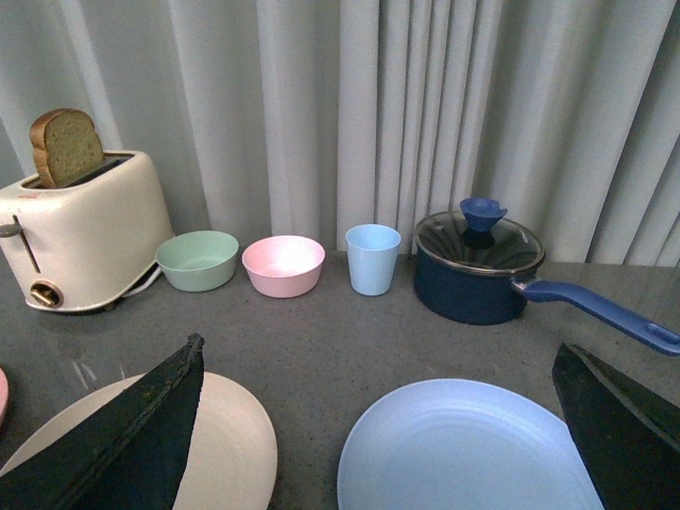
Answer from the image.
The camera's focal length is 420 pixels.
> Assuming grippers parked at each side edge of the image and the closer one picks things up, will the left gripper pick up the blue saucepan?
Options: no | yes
no
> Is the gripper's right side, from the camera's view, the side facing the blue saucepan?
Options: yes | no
yes
